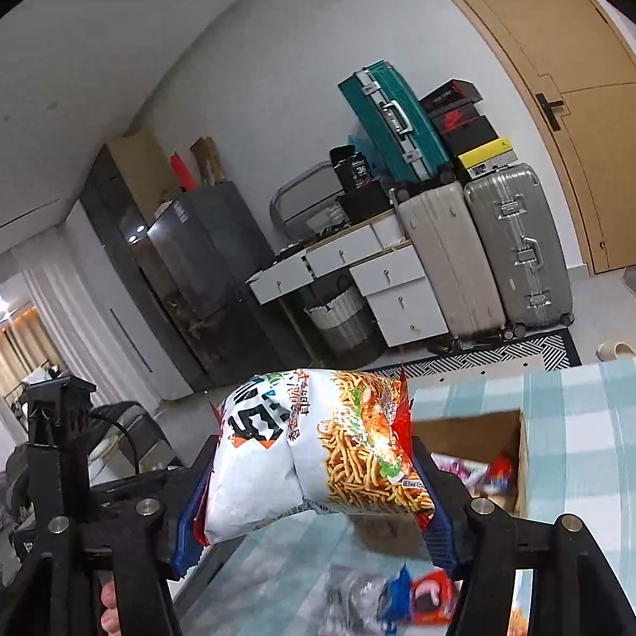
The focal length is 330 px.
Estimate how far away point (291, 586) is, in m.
0.421
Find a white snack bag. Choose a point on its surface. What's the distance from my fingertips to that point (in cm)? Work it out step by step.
Where the fingertips would meet: pixel (317, 452), depth ≈ 12.9 cm
White snack bag: pixel (298, 462), depth ≈ 9.6 cm
Forward = object depth - fingertip depth = 9.6 - 12.9 = -3.3 cm
Right of the fingertips ≈ -0.6 cm
Down from the fingertips ≈ -0.6 cm
Distance = sqrt(forward^2 + right^2 + down^2) = sqrt((-3.3)^2 + (-0.6)^2 + (-0.6)^2) = 3.4 cm
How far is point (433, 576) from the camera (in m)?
0.323
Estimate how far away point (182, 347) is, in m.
3.047
